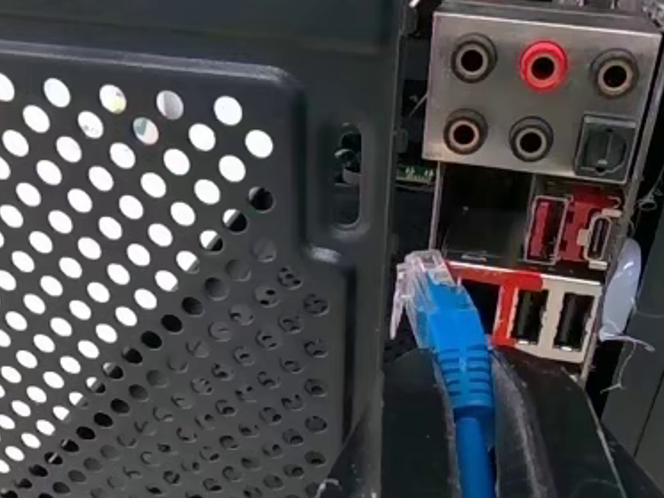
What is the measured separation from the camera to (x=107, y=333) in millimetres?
158

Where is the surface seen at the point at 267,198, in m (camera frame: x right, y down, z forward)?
(-0.012, -0.009, 0.137)

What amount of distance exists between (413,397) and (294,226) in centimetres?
6.4

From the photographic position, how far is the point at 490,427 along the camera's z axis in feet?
0.279

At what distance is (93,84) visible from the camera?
0.130 m

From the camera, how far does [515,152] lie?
121 mm

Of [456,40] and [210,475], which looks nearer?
[456,40]

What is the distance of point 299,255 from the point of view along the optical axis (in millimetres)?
139

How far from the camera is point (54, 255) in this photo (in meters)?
0.150

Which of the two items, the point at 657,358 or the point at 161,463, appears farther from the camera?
the point at 161,463

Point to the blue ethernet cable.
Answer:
(470, 468)

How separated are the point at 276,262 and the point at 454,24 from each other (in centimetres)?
5.6

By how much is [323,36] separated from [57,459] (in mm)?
132

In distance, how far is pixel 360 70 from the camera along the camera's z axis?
120mm

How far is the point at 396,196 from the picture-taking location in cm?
13.1

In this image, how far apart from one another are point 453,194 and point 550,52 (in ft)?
0.121

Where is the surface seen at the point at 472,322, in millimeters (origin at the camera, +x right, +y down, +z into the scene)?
(22, 12, 109)
